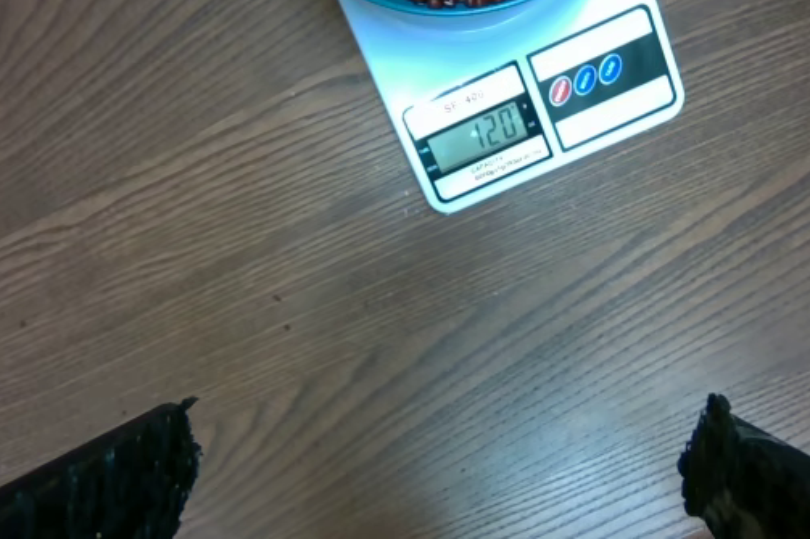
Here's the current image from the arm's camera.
> Please estimate the fingertips' distance from the scale at pixel [519, 86].
22.5 cm
